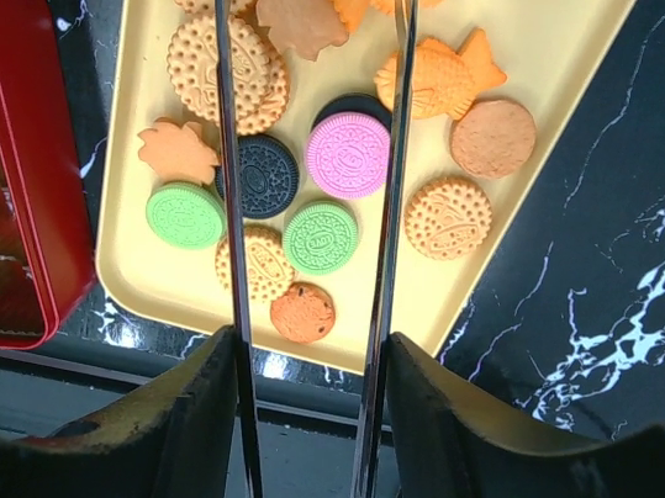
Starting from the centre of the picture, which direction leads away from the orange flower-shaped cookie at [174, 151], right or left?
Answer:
Right
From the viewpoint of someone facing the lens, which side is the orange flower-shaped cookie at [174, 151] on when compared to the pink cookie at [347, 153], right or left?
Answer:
Right
